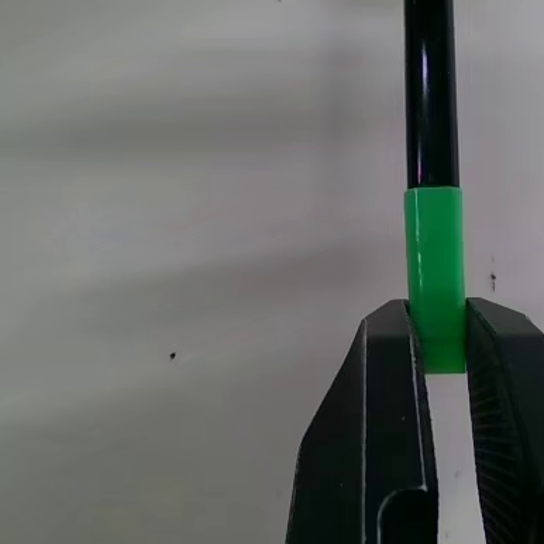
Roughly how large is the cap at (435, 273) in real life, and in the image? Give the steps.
Actual size ≈ 3.2 cm
Edges: (433, 188), (439, 373)
Size in the image = √((439 − 433)² + (373 − 188)²) = 185 px
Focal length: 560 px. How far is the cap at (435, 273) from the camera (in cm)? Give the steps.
Depth = focal length × actual size / size in the image = 560 × 3.2 / 185 = 9.7 cm
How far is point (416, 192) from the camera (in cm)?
9.7
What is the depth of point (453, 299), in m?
0.096
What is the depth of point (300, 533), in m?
0.057
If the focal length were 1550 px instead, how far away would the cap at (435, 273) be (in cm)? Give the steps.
Depth = focal length × actual size / size in the image = 1550 × 3.2 / 185 = 26.8 cm
